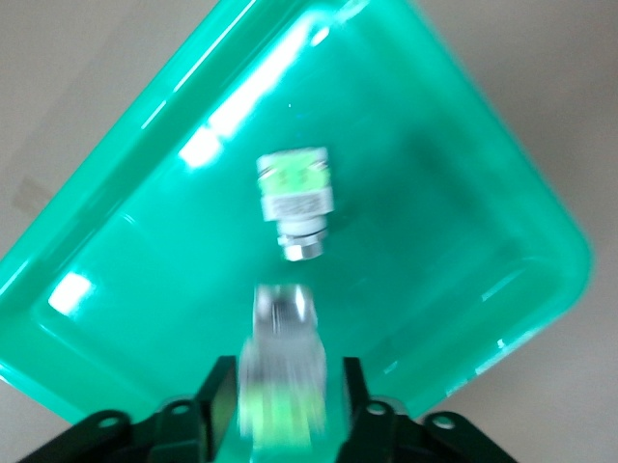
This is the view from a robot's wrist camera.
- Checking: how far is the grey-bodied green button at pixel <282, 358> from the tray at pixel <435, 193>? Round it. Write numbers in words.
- fourteen centimetres
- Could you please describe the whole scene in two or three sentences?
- A shiny green tray rests on a plain greyish-beige surface, seen from above at an angle. Two small parts with pale, silvery and light green sections are visible, one lying in the tray and the other blurred between the black gripper fingers at the bottom of the photo.
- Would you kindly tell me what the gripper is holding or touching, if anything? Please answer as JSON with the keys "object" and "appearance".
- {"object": "a small part that appears to be between the fingers, though blur makes contact hard to confirm", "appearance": "silvery at one end, pale grey in the middle and light green at the other end"}
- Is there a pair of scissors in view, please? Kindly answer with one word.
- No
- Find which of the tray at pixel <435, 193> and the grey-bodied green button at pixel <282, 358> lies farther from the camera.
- the tray
